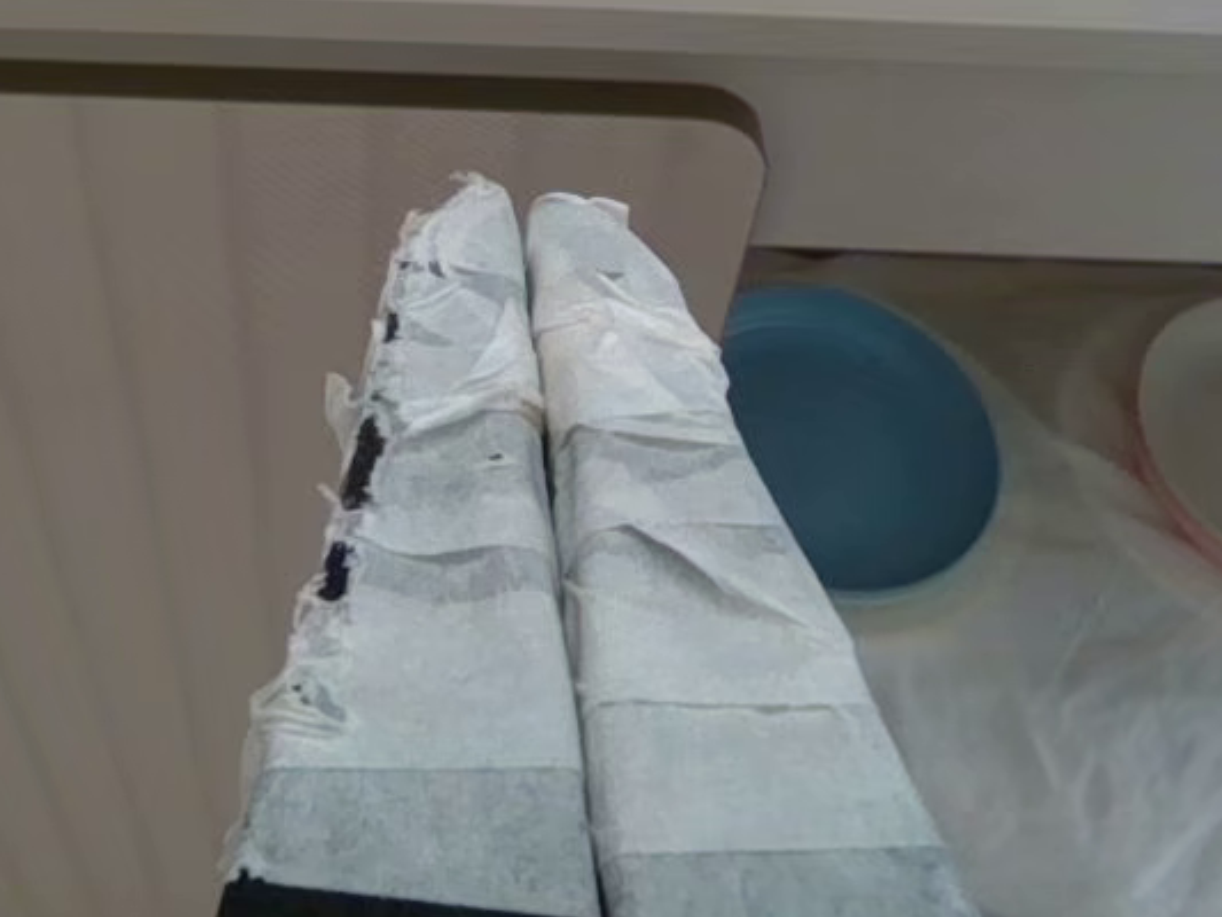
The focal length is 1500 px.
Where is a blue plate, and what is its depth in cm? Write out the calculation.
Position in the image: (858, 404)
Opposite edges: (796, 287), (938, 572)
Apparent size = √((938 - 796)² + (572 - 287)²) = 318 px
True size ≈ 17.9 cm
Depth = focal length × true size / apparent size = 1500 × 17.9 / 318 = 84.4 cm
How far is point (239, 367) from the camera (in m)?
0.537
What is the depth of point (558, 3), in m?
0.421
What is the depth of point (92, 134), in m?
0.455
